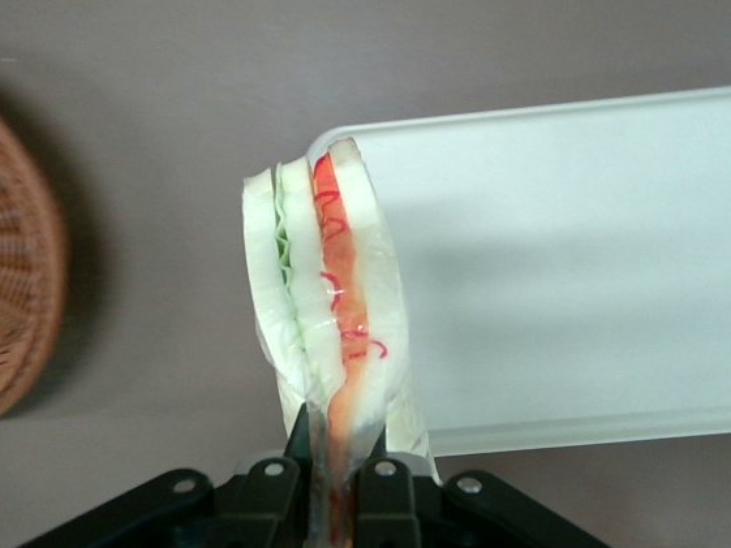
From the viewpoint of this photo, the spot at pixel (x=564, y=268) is 14.9 inches away.
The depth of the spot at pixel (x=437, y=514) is 4.2 inches.
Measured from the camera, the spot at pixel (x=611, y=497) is 16.6 inches away.
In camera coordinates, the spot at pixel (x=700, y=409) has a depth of 15.7 inches.
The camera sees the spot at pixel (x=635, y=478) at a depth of 16.4 inches.
